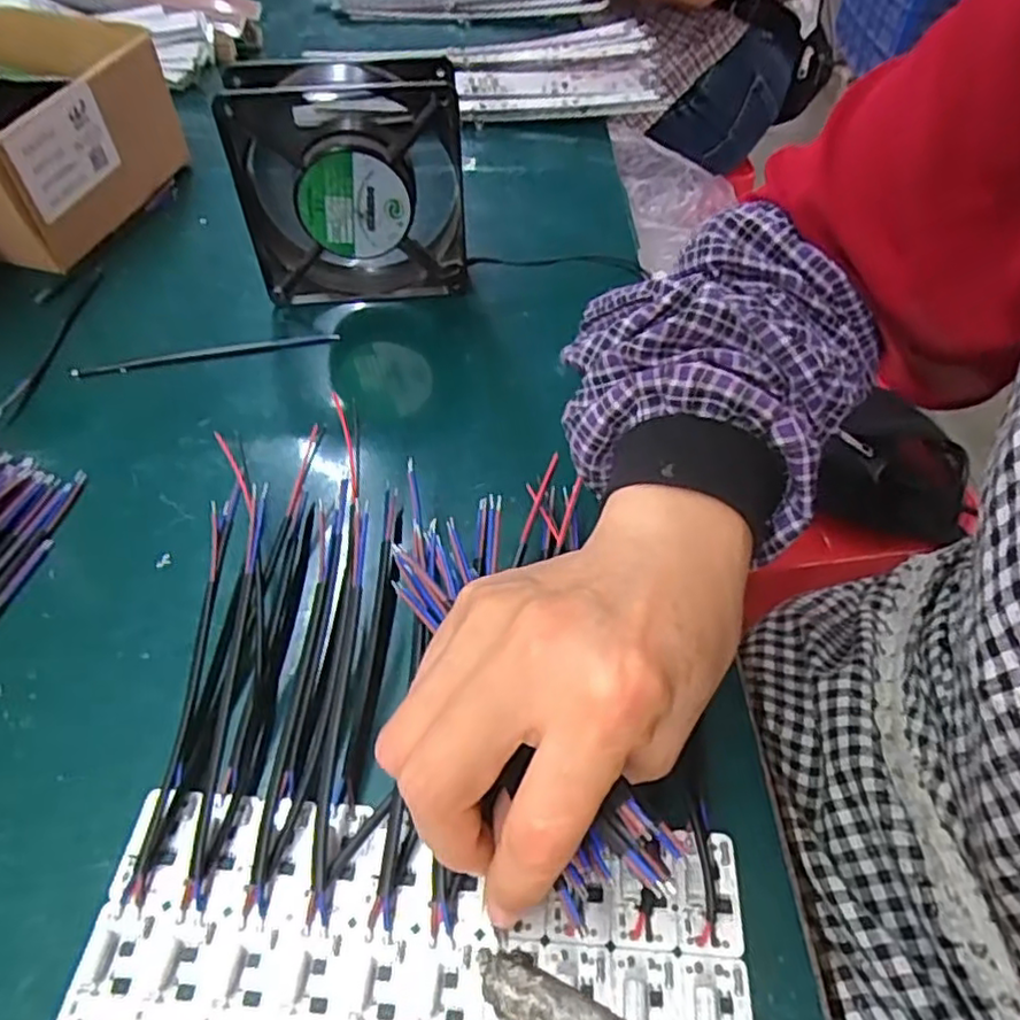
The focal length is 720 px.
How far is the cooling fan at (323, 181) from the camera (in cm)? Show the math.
Edges: (224, 153), (462, 153)
Real span ≈ 13.4 cm
Apparent span = 462 - 224 = 238 px
Depth = focal length × real span / apparent span = 720 × 13.4 / 238 = 40.5 cm
